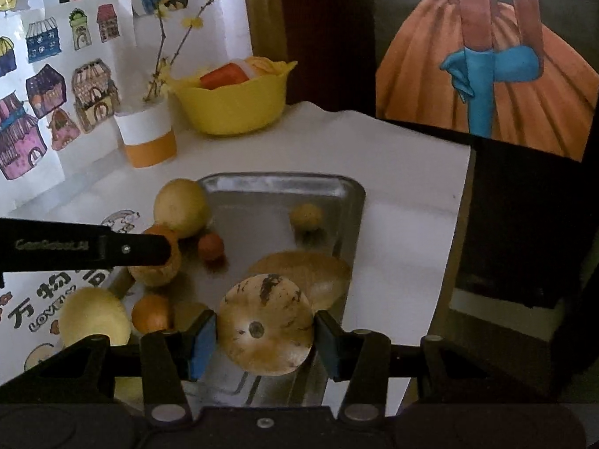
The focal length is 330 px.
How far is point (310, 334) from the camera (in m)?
0.127
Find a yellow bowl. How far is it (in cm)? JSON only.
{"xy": [245, 107], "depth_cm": 46.2}
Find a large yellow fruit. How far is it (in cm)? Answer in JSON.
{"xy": [182, 208], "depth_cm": 29.4}
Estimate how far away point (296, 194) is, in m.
0.357
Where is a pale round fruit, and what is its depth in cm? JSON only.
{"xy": [265, 315], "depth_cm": 12.4}
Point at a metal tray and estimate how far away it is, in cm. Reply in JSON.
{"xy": [251, 206], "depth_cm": 35.2}
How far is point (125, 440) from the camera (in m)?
0.045
